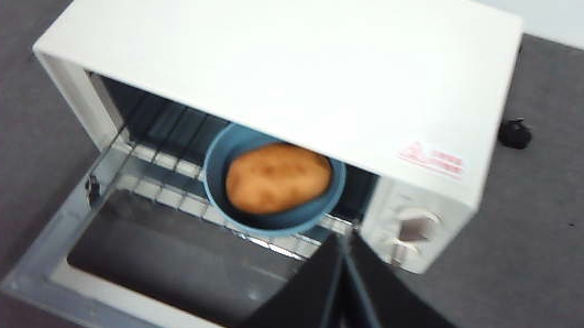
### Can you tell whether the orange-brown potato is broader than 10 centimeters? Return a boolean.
false

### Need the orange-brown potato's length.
I'd put the orange-brown potato at 8.9 centimeters.

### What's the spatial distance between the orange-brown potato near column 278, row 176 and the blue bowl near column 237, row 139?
Around 5.3 centimeters, point to point.

